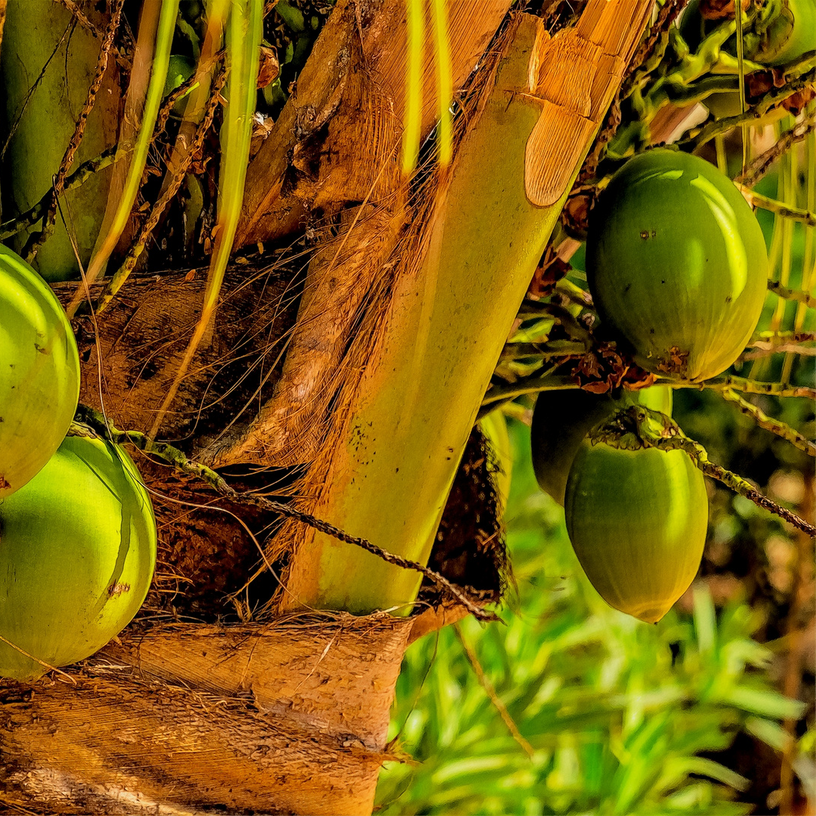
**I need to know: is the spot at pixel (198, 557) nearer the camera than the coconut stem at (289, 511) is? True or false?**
false

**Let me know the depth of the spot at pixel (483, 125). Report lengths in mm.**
roughly 1290 mm

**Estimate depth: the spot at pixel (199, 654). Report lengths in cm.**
roughly 131.9 cm

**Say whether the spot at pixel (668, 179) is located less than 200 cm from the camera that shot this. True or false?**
true

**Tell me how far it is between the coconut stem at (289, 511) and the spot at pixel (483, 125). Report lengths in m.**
roughly 0.397 m

